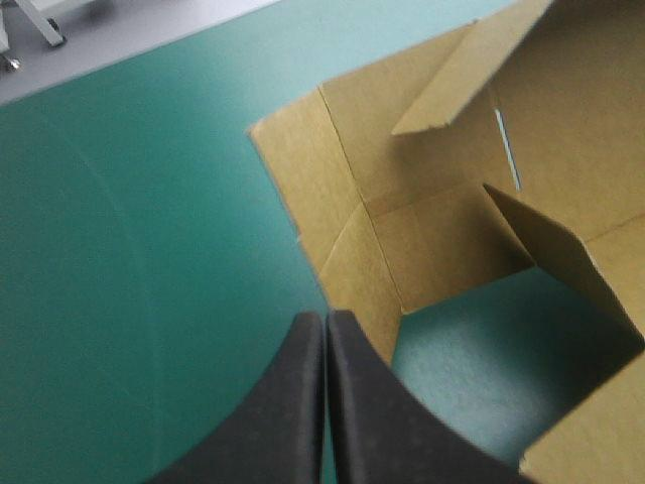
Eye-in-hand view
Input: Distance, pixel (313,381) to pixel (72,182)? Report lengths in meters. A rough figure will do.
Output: 0.55
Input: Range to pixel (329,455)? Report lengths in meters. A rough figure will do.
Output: 0.38
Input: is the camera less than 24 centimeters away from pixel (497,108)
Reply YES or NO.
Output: NO
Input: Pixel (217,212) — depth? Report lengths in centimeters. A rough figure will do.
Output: 51
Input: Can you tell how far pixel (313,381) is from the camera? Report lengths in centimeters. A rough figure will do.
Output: 9
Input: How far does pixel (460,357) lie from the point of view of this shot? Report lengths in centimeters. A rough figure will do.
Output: 40
